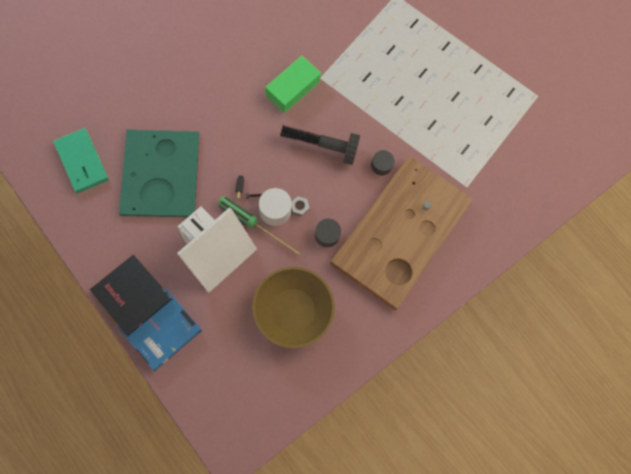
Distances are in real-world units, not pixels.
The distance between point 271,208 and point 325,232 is 3.5 inches.
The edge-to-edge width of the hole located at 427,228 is 1.0 inches.
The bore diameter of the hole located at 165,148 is 1.2 inches.
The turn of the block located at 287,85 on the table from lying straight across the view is 46 degrees.
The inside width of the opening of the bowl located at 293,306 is 4.3 inches.
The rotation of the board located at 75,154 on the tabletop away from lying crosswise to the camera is 63 degrees.
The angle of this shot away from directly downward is 17 degrees.
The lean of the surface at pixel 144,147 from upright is 90 degrees.
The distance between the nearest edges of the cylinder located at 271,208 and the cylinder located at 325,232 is 1.8 inches.
